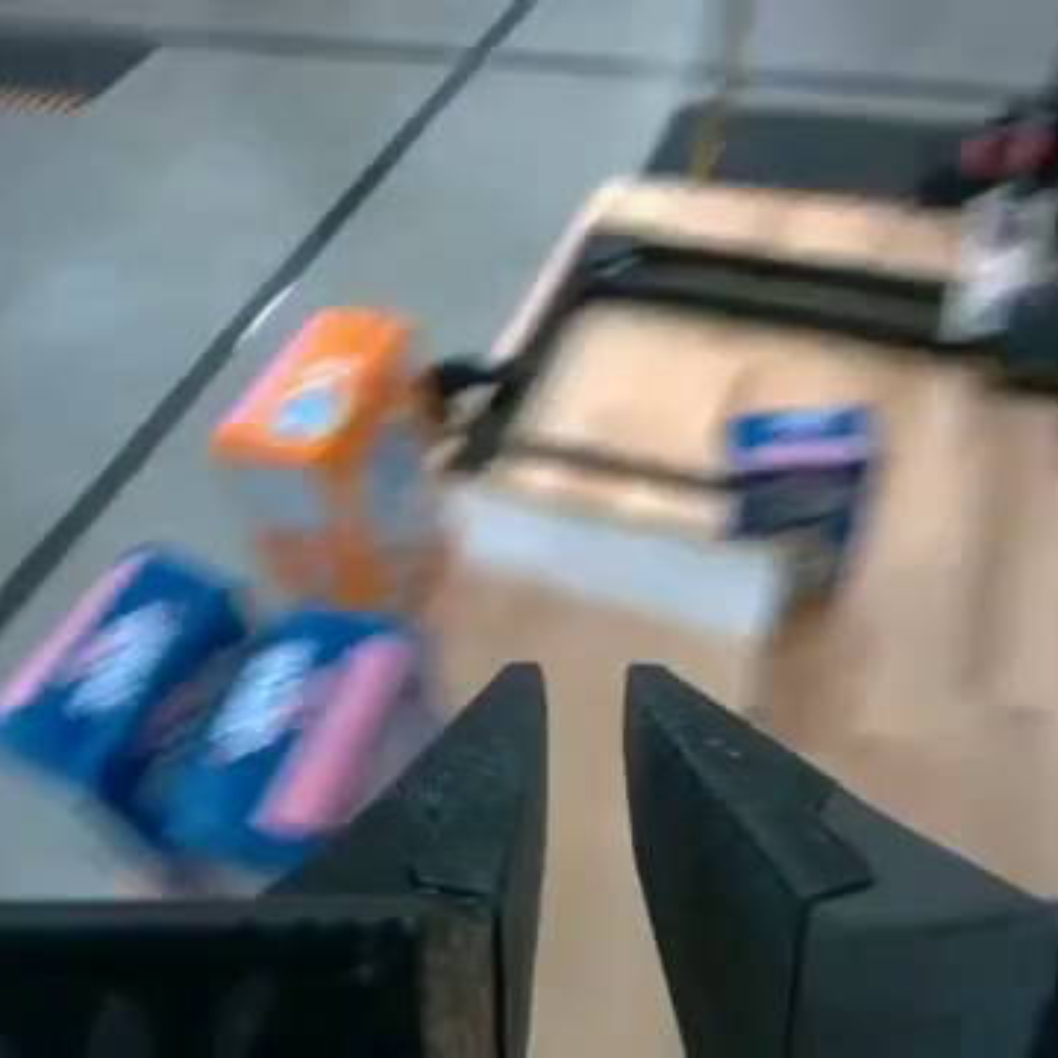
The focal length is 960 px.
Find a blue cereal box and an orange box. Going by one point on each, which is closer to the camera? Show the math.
Blue cereal box: pixel (806, 451), depth ≈ 47.9 cm
Orange box: pixel (318, 442), depth ≈ 31.0 cm
Depths: 31.0 < 47.9
Closer: orange box
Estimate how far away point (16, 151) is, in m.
2.867
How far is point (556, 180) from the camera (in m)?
2.444
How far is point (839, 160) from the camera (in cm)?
229.5
